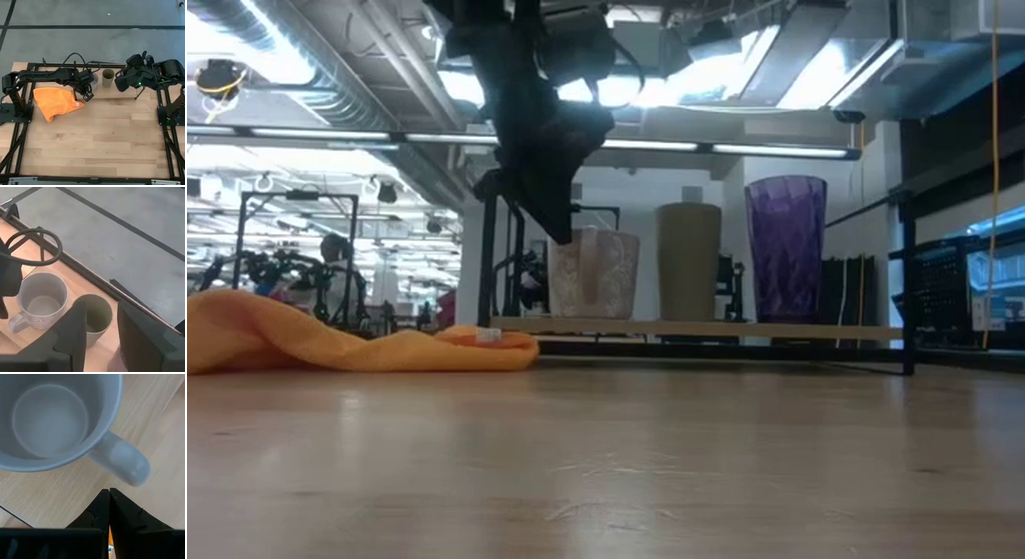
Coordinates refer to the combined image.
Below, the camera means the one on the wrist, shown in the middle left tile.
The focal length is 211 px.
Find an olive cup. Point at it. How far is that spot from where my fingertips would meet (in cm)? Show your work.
Where the fingertips would meet: pixel (105, 314), depth ≈ 10.9 cm
Olive cup: pixel (94, 315), depth ≈ 40.5 cm
Ahead = object depth − fingertip depth = 40.5 − 10.9 = 29.6 cm
Right of the fingertips ≈ 0.7 cm
Down from the fingertips ≈ 5.3 cm
Total distance = √(ahead² + right² + down²) = √(29.6² + 0.7² + 5.3²) = 30.1 cm
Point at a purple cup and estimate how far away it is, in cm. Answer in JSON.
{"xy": [118, 369], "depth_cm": 40.3}
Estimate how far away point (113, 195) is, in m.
2.48
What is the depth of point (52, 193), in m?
2.35
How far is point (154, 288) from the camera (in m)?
1.73
